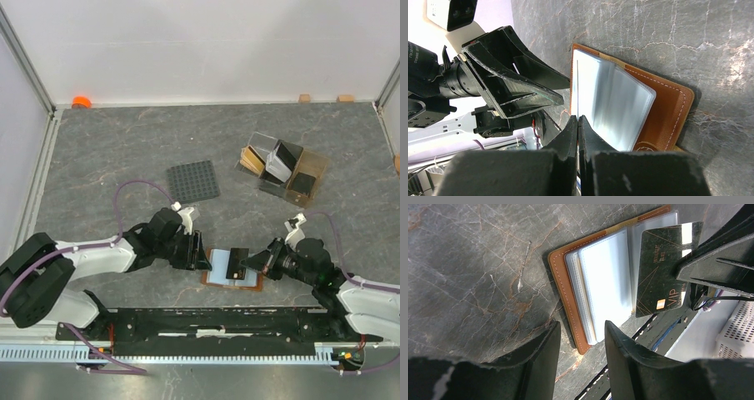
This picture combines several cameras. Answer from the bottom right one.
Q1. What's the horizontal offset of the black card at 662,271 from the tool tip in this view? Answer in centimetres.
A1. right by 7 centimetres

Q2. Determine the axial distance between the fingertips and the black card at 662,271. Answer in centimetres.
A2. 4 centimetres

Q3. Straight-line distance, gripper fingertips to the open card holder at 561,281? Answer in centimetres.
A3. 4 centimetres

